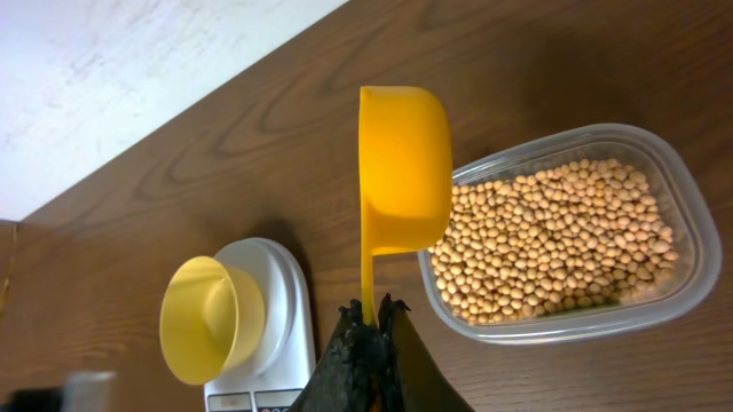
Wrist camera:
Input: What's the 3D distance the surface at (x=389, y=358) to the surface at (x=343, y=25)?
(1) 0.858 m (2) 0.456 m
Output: 2
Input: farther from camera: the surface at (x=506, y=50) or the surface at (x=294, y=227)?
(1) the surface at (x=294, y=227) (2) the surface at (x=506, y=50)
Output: 1
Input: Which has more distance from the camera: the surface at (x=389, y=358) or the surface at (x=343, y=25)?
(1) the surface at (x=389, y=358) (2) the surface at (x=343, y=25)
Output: 2
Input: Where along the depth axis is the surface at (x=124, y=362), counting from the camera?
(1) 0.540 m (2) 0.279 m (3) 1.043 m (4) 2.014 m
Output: 1
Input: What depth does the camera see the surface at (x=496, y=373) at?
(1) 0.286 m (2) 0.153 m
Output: 1
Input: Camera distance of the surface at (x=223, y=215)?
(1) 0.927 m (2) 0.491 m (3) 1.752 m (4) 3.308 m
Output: 2
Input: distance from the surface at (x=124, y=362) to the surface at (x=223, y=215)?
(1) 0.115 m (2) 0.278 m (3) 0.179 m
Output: 2
